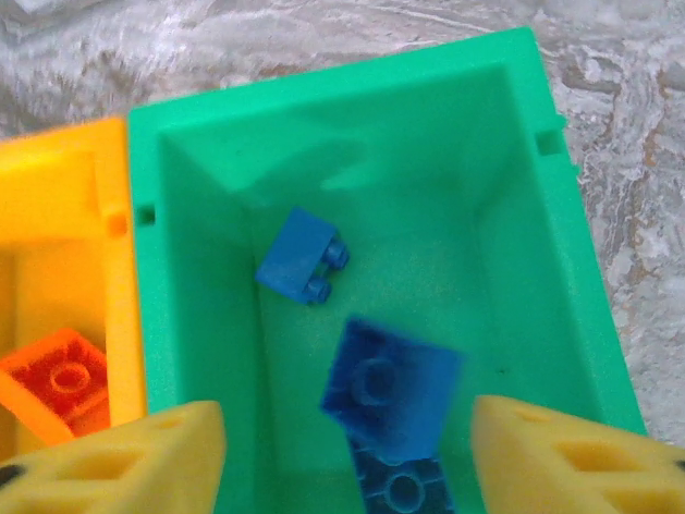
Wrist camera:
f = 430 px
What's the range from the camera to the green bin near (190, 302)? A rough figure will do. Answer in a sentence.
Its depth is about 12 cm.

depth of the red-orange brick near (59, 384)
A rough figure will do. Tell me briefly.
17 cm or so.

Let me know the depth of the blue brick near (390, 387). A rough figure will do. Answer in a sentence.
That's 16 cm.

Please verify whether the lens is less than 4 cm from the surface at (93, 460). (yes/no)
no

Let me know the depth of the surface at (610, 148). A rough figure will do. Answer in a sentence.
Its depth is about 18 cm.

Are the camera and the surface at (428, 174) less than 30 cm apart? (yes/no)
yes

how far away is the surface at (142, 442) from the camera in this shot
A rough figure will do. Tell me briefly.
Roughly 7 cm from the viewpoint.

